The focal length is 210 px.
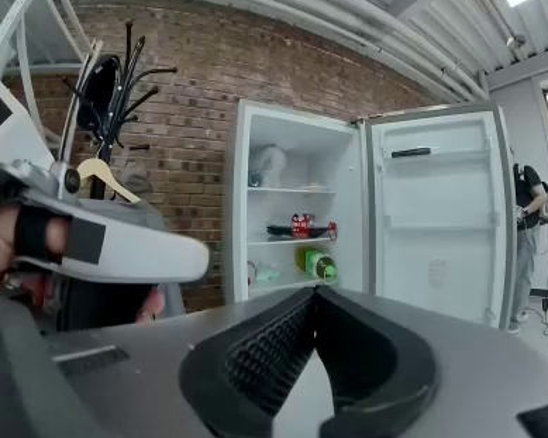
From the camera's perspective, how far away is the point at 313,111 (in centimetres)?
130.9

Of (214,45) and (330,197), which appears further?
(214,45)

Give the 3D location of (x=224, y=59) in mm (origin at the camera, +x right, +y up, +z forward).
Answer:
(-345, 964, 1114)

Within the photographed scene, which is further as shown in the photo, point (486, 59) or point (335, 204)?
point (486, 59)

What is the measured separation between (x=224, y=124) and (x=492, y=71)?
3.358 metres

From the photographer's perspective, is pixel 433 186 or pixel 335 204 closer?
pixel 433 186

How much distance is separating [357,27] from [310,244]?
1.688 m

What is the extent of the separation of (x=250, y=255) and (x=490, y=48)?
3.197 m

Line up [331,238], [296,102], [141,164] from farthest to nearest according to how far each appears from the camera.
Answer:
[296,102], [331,238], [141,164]

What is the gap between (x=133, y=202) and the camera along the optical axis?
631 millimetres

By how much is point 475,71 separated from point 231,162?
3.281 metres

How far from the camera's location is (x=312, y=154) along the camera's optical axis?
103.7 cm

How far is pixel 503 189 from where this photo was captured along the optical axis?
0.400 m

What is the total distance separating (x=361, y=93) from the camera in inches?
57.26

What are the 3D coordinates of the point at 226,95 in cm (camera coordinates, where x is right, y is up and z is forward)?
(-30.3, 71.0, 112.7)

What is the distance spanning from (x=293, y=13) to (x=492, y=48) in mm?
2335

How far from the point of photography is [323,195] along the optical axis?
98.1 centimetres

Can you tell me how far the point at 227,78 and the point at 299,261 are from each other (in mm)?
1125

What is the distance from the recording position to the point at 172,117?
1.042 metres

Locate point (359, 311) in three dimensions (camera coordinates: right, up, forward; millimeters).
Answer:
(34, -40, 82)

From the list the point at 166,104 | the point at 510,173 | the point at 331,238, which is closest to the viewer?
the point at 510,173

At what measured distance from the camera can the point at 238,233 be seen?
619mm

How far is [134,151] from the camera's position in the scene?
667 mm
